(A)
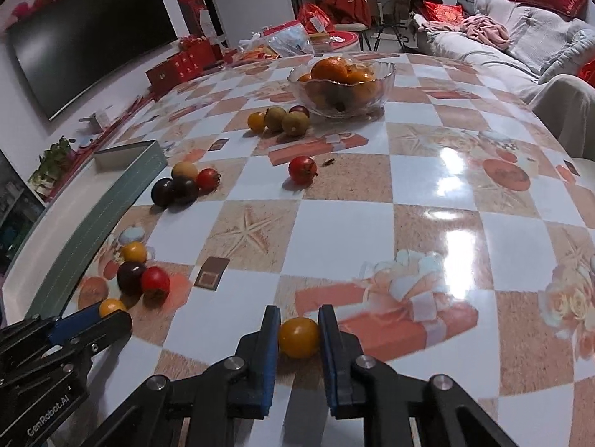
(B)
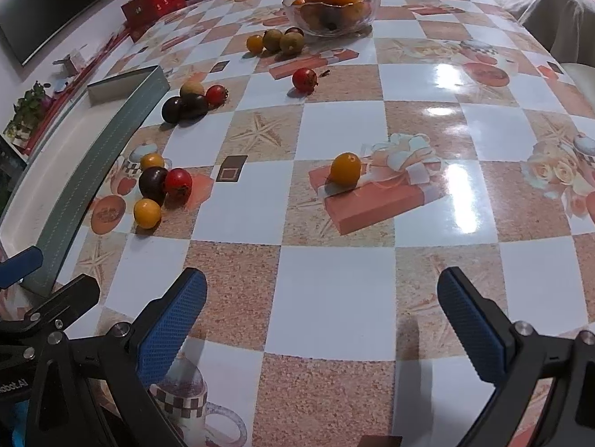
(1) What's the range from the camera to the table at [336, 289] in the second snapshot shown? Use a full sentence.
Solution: As far as I can tell, the table at [336, 289] in the second snapshot shown is 14.2 centimetres from the camera.
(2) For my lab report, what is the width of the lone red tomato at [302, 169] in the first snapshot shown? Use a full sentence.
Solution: From the image, the width of the lone red tomato at [302, 169] in the first snapshot shown is estimated at 2.2 centimetres.
